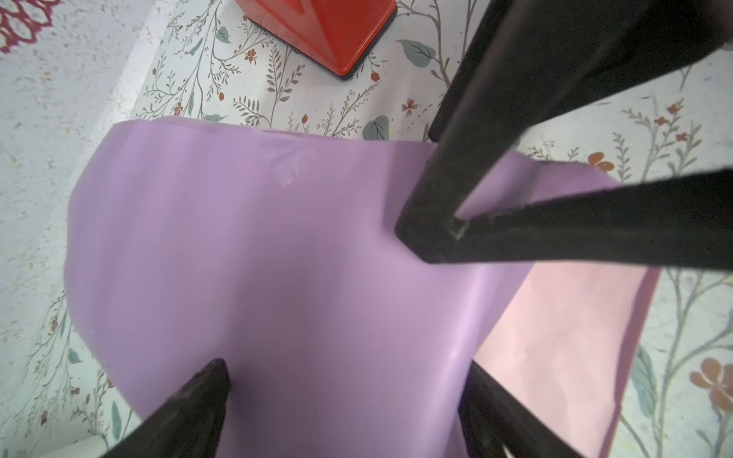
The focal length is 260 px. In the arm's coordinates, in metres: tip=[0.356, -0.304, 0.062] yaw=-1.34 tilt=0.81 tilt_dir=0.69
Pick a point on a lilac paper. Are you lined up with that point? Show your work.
Lilac paper: at (238, 255)
Going straight down, the gripper lands at: (390, 345)
Offset right in the image ≈ -0.033 m
Offset up in the image ≈ 0.040 m
Image right, in the arm's axes = (cos(yaw), sin(yaw)) = (cos(-1.34), sin(-1.34)) = (0.229, -0.973)
Image up, in the arm's axes = (-sin(yaw), cos(yaw)) = (0.973, 0.229)
Move = offset right × image right + offset up × image up = -0.033 × (0.229, -0.973) + 0.040 × (0.973, 0.229) = (0.031, 0.041) m
Goal = tip + move = (0.356, -0.304) + (0.031, 0.041) = (0.387, -0.263) m
Distance to move = √(0.031² + 0.041²) = 0.051 m
Lined up (within 0.02 m)? 0.051 ≥ 0.02, so no
